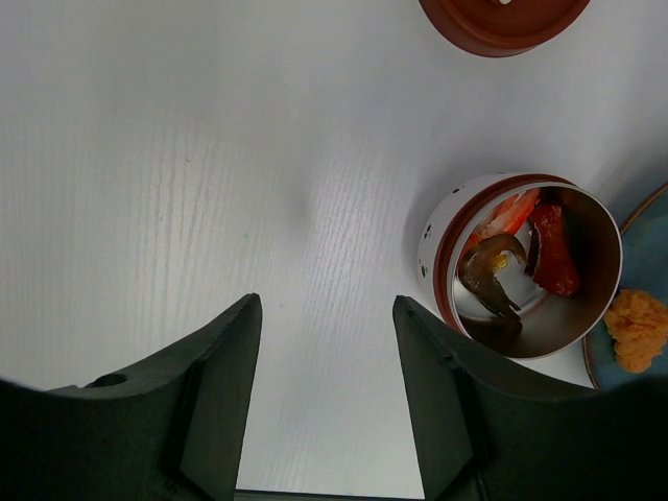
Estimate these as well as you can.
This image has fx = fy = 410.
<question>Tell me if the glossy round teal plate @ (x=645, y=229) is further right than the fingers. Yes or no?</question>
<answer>yes</answer>
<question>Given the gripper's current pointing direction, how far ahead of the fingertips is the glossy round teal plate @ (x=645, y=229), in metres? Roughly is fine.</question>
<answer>0.12 metres</answer>
